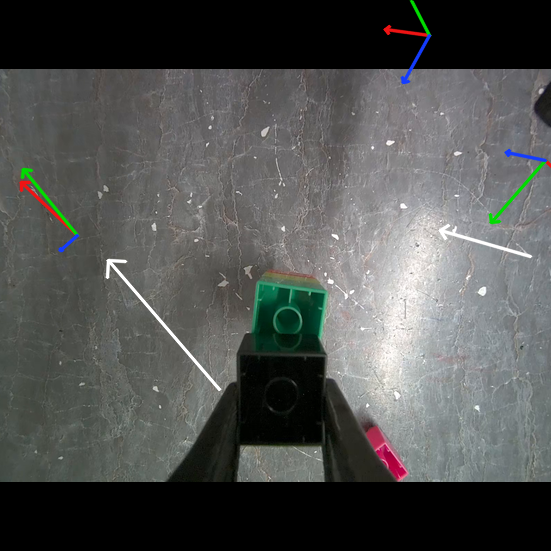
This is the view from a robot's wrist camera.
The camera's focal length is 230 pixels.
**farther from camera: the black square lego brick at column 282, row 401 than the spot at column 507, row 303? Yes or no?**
no

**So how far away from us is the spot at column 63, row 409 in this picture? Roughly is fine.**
23 centimetres

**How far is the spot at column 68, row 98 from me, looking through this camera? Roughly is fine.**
20 centimetres

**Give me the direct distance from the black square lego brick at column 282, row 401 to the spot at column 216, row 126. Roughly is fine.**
20 centimetres

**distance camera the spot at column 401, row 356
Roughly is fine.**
20 centimetres

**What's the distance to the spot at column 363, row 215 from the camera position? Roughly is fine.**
19 centimetres

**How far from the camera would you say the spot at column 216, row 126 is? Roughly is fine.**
19 centimetres

